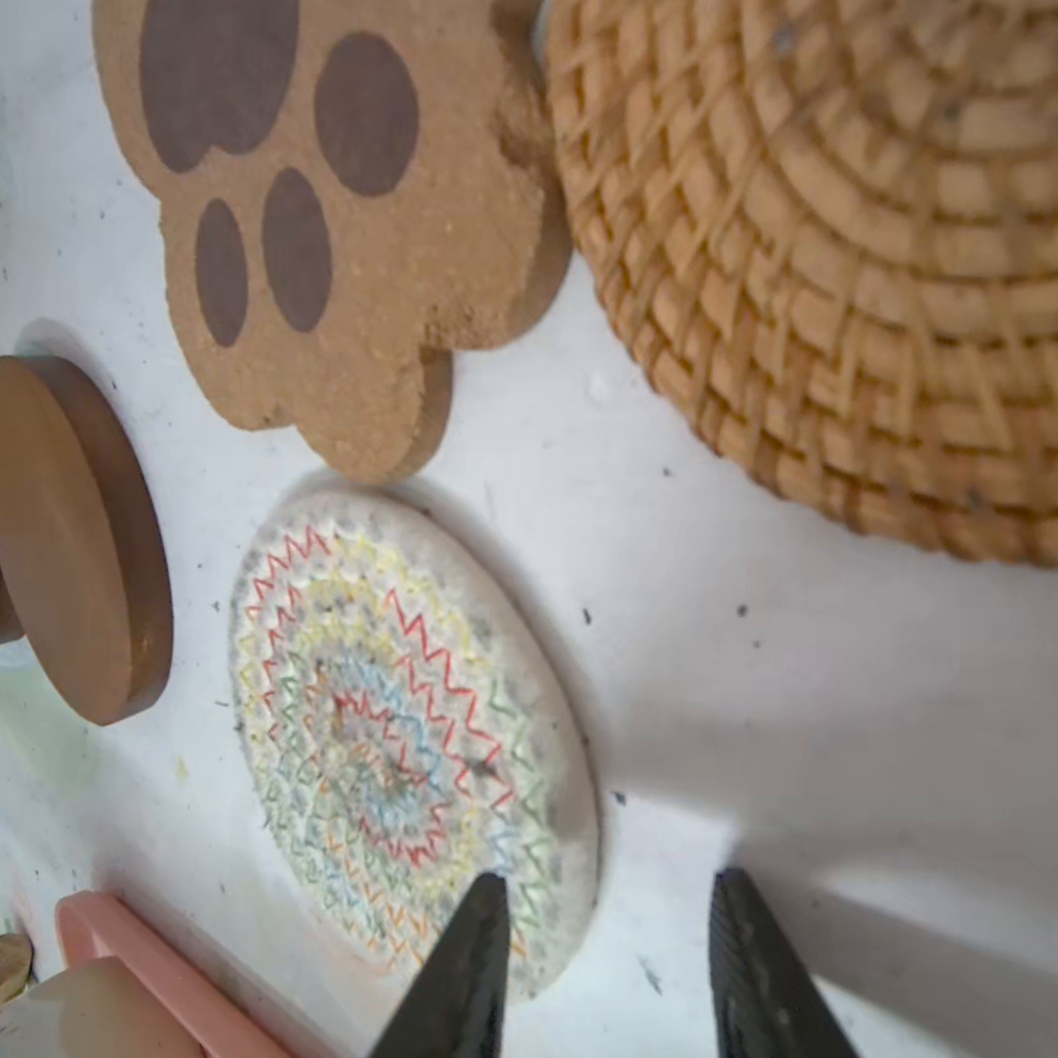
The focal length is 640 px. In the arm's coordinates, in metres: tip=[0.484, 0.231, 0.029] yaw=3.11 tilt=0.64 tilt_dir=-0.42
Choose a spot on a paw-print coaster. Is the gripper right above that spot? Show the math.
Paw-print coaster: at (319, 77)
Spot straight below the gripper: (643, 859)
Gap right in the image ≈ -0.056 m
Gap up in the image ≈ 0.115 m
Image right, in the arm's axes = (cos(yaw), sin(yaw)) = (cos(3.11), sin(3.11)) = (-1.000, 0.032)
Image up, in the arm's axes = (-sin(yaw), cos(yaw)) = (-0.032, -1.000)
Move = gap right × image right + gap up × image up = -0.056 × (-1.000, 0.032) + 0.115 × (-0.032, -1.000) = (0.052, -0.117) m
Goal = tip + move = (0.484, 0.231) + (0.052, -0.117) = (0.536, 0.114) m
Distance to move = √(0.052² + (-0.117)²) = 0.128 m
Lined up (within 0.02 m)? 0.128 ≥ 0.02, so no
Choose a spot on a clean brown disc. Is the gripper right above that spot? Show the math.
Clean brown disc: at (73, 523)
Spot straight below the gripper: (643, 859)
Gap right in the image ≈ -0.180 m
Gap up in the image ≈ 0.034 m
Image right, in the arm's axes = (cos(yaw), sin(yaw)) = (cos(3.11), sin(3.11)) = (-1.000, 0.032)
Image up, in the arm's axes = (-sin(yaw), cos(yaw)) = (-0.032, -1.000)
Move = gap right × image right + gap up × image up = -0.180 × (-1.000, 0.032) + 0.034 × (-0.032, -1.000) = (0.179, -0.040) m
Goal = tip + move = (0.484, 0.231) + (0.179, -0.040) = (0.663, 0.191) m
Distance to move = √(0.179² + (-0.040)²) = 0.183 m
Lined up (within 0.02 m)? 0.183 ≥ 0.02, so no
